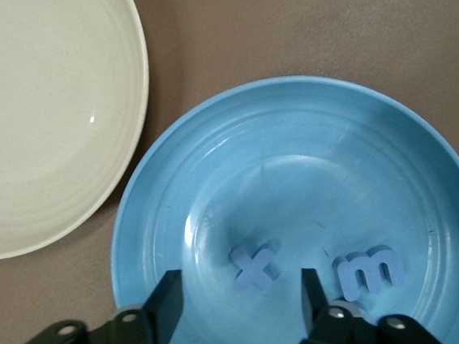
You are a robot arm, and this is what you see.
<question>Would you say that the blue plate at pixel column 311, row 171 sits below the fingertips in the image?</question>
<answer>no</answer>
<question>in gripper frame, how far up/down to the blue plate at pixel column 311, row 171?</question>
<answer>up 2.2 inches</answer>
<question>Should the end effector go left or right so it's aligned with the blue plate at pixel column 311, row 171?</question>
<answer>right</answer>
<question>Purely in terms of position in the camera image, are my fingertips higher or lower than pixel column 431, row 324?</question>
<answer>higher</answer>
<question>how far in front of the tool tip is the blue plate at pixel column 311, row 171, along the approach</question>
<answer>0.9 inches</answer>
